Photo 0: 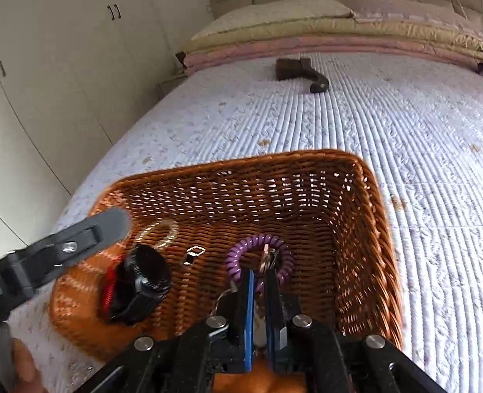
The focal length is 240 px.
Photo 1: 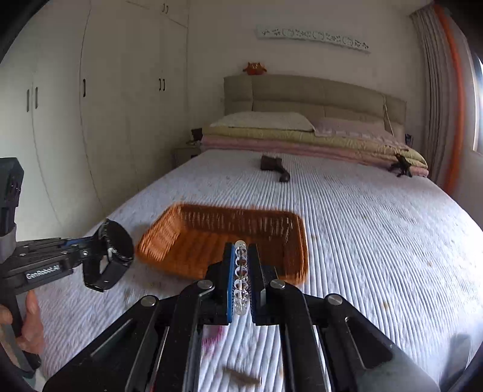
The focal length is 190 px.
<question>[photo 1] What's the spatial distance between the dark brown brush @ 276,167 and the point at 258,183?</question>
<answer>roughly 7.0 in</answer>
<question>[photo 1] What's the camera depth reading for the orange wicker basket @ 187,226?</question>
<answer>roughly 16.5 in</answer>
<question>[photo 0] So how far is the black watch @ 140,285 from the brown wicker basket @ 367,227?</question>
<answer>roughly 6.5 in</answer>
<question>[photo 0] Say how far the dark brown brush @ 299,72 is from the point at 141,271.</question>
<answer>roughly 23.4 in</answer>
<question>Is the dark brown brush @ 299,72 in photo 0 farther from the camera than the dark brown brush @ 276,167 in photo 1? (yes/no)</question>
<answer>no</answer>
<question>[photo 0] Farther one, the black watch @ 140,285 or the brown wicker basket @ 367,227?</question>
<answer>the black watch</answer>
